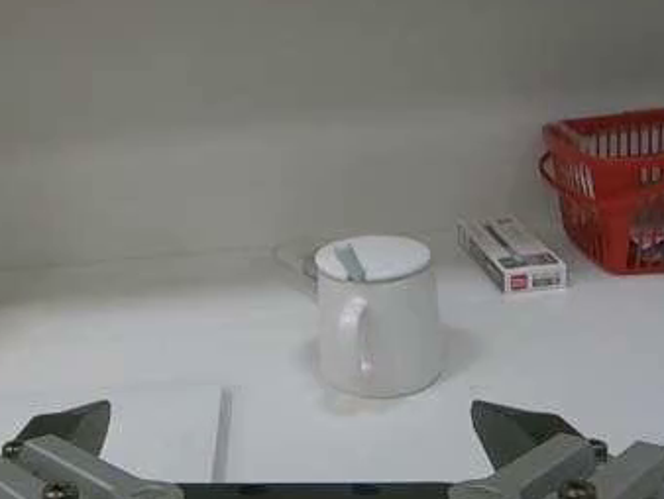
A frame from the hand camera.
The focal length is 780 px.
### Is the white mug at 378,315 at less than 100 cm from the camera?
Yes.

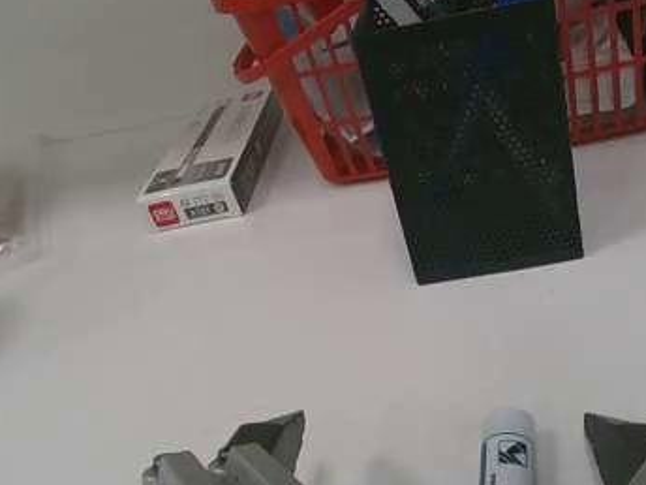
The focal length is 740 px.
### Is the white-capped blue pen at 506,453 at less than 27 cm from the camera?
Yes.

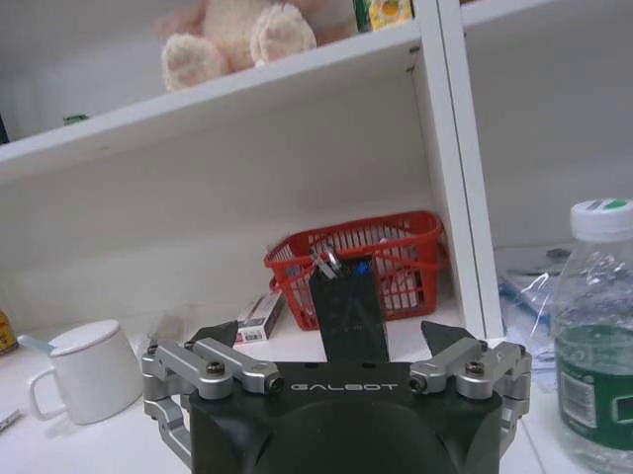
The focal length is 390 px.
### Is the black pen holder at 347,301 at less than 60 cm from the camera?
Yes.

